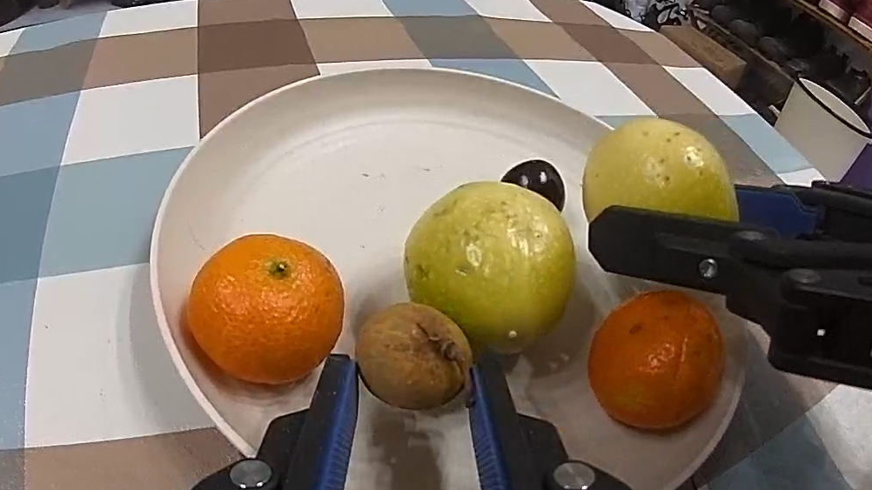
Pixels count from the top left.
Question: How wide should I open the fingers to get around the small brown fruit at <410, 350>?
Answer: about 2.7 cm

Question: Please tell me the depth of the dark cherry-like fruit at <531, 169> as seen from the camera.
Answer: about 22.4 cm

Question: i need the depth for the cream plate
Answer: about 24.1 cm

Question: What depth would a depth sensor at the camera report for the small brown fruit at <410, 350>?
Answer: about 11.8 cm

